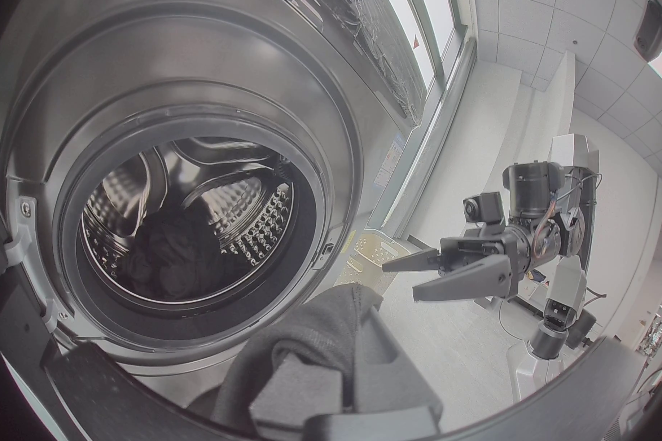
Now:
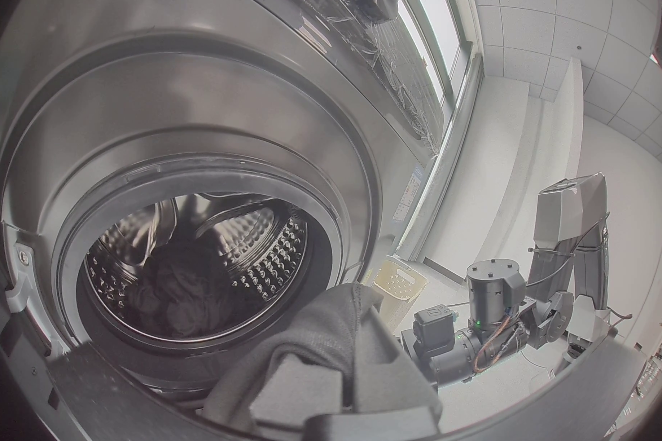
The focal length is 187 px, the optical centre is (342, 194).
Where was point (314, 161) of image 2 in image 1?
[301, 117]
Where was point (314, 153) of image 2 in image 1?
[300, 110]
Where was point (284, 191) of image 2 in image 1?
[274, 141]
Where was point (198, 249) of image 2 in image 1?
[188, 216]
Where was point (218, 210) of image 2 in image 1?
[207, 177]
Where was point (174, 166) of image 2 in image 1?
[180, 112]
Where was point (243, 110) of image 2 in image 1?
[240, 67]
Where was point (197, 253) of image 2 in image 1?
[188, 219]
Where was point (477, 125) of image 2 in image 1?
[466, 108]
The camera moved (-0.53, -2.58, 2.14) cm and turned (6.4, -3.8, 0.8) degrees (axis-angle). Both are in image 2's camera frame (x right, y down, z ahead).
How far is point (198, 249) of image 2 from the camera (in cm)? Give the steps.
Match in image 1: (188, 216)
Lens distortion: too large to triangulate
Depth ≈ 32.1 cm
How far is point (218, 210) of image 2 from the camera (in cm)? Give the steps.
Match in image 1: (207, 177)
Lens distortion: too large to triangulate
Depth ≈ 36.4 cm
